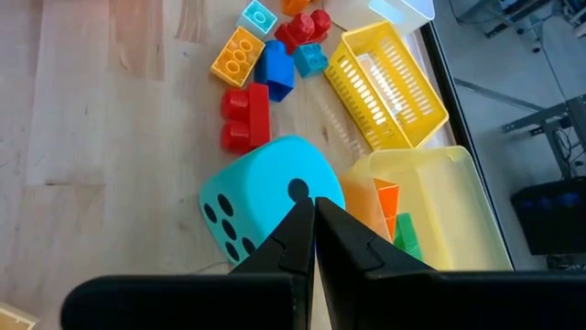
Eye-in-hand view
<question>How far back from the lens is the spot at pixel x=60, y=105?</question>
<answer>about 0.217 metres</answer>
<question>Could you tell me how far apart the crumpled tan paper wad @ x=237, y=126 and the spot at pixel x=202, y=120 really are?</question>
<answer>The camera can't see the crumpled tan paper wad from here.</answer>
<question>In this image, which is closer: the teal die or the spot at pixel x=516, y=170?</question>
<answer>the teal die</answer>
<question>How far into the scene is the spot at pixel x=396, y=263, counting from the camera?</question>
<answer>about 0.063 metres</answer>
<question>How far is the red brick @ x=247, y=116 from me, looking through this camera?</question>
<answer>about 0.267 metres</answer>
